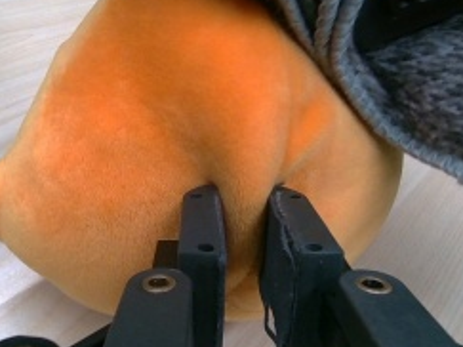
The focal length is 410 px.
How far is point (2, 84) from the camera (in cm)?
24.0
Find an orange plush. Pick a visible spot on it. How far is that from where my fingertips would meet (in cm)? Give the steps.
Where the fingertips would meet: at (243, 223), depth ≈ 11.2 cm
Orange plush: at (187, 102), depth ≈ 9.7 cm
Ahead = object depth − fingertip depth = 9.7 − 11.2 = -1.5 cm
Right of the fingertips ≈ -1.4 cm
Down from the fingertips ≈ -2.9 cm
Straight-line distance = √(ahead² + right² + down²) = √((-1.5)² + (-1.4)² + (-2.9)²) = 3.6 cm
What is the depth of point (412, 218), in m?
0.236
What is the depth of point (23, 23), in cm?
28.3
